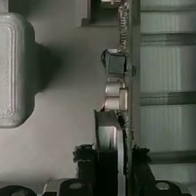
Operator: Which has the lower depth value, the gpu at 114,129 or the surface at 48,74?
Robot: the gpu at 114,129
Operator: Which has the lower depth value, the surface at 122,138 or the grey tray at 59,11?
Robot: the surface at 122,138
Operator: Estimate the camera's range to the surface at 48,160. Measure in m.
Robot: 0.227m
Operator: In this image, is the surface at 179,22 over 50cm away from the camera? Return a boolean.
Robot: false
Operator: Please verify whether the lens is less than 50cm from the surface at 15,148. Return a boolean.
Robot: true
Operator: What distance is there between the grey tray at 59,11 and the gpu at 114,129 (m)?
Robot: 0.102m
